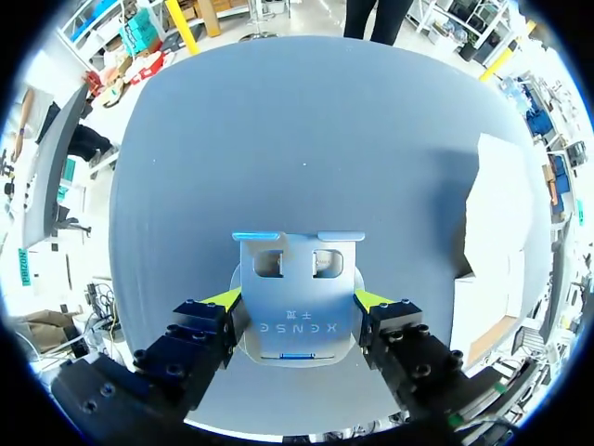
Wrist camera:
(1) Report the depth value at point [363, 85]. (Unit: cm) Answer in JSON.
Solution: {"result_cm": 23.4}
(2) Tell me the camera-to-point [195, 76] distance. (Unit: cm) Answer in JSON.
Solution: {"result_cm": 23.5}
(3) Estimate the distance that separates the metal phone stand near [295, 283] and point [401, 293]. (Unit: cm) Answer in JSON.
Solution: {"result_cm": 17.0}
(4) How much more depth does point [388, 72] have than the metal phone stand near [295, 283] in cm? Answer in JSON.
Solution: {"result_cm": 14.8}
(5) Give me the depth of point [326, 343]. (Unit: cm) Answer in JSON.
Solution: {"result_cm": 9.3}
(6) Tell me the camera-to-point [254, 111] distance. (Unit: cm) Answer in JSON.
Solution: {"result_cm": 22.4}
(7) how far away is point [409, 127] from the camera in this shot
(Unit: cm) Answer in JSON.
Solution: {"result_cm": 22.5}
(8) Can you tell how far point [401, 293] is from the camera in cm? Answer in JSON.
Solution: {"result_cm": 19.6}
